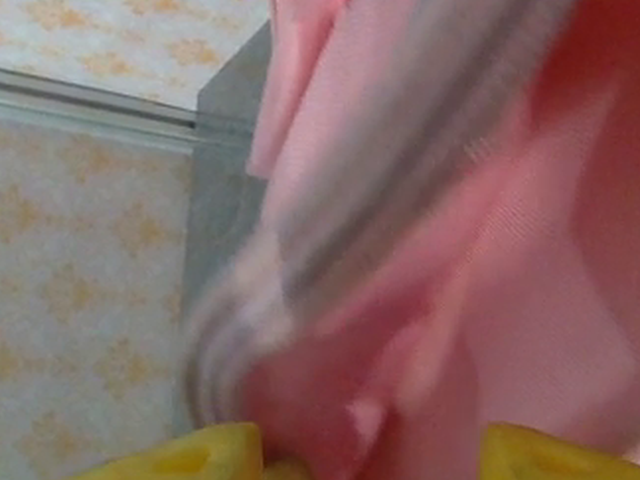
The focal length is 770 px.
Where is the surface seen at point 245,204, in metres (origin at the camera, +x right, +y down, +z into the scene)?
(-0.059, -0.030, 0.636)

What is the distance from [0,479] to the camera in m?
0.729

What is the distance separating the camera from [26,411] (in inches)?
29.51

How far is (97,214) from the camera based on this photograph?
31.96 inches

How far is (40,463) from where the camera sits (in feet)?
2.450

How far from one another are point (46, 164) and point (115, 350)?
20.0cm

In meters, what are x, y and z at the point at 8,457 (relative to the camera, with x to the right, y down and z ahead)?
(-0.280, 0.195, 0.736)

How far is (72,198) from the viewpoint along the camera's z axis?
0.803m

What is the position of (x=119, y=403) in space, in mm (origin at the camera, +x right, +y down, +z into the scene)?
(-195, 159, 788)

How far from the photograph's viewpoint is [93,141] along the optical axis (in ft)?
2.702

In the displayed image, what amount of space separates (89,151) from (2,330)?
0.198 metres

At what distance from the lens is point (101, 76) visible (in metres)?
0.776

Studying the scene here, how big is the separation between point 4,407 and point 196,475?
72.8cm

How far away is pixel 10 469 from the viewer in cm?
73.5

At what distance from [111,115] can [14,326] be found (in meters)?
0.230

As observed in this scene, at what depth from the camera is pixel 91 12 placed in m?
0.656

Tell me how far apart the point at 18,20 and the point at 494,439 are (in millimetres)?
688

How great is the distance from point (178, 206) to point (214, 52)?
20.1 cm
